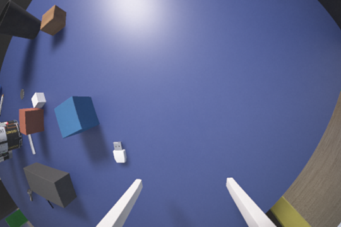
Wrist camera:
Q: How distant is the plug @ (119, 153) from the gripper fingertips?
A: approximately 101 millimetres
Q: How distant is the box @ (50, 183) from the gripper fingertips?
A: approximately 234 millimetres
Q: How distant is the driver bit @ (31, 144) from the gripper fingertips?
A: approximately 344 millimetres
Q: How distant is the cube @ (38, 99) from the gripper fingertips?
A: approximately 285 millimetres
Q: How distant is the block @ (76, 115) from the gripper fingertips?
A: approximately 151 millimetres
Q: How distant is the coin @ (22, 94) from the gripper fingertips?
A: approximately 402 millimetres
